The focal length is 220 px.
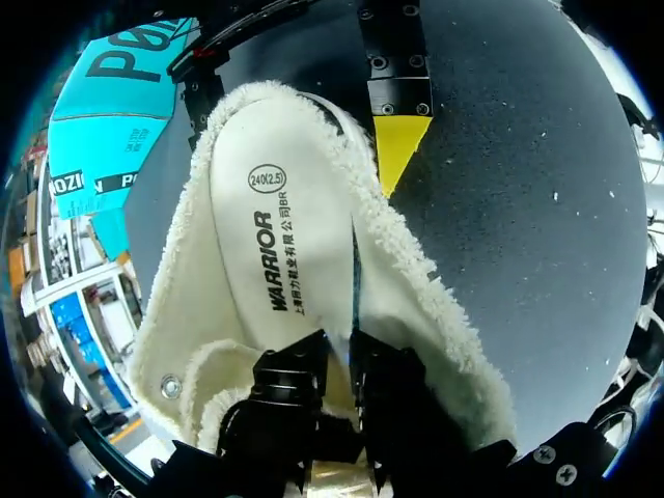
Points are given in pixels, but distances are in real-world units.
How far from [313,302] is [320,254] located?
0.077ft

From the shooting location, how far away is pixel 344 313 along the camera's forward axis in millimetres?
96

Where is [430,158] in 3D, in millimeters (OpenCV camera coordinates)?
(40, -41, 81)

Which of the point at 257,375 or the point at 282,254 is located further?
the point at 282,254

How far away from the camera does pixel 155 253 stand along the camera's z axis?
0.19 metres

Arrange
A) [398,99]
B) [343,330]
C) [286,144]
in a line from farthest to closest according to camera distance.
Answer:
[343,330]
[286,144]
[398,99]

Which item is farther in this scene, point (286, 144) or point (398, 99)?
point (286, 144)

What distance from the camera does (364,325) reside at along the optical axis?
0.321 feet

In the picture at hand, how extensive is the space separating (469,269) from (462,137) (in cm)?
5.8

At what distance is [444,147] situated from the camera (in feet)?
0.25

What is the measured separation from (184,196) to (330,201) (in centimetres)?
6.5

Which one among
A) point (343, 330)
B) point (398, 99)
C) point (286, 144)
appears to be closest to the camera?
point (398, 99)

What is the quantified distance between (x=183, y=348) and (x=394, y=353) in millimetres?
85

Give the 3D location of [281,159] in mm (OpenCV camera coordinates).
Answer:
(-21, -36, 76)

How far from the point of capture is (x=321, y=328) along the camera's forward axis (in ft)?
0.34

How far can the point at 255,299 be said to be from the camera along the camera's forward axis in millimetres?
102

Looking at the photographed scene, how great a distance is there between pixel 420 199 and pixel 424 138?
0.03 meters

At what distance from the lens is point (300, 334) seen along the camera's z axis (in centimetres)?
10.4

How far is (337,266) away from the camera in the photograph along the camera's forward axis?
0.289 feet

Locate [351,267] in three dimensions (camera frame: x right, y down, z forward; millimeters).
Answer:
(6, 5, 87)

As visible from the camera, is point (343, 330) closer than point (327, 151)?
No

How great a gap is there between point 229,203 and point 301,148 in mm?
40

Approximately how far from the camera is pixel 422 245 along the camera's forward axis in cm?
9.1
